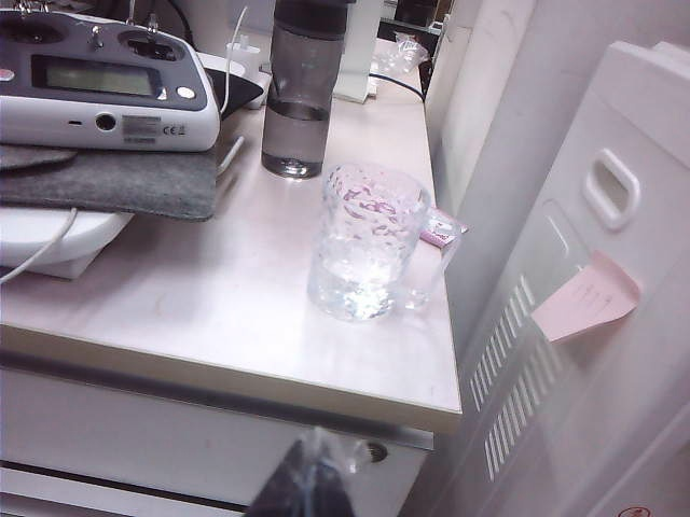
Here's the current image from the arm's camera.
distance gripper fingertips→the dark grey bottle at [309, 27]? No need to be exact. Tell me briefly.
I'd put it at 44 cm.
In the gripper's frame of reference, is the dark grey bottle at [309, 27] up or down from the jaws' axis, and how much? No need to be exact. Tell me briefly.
Go 5 cm up.
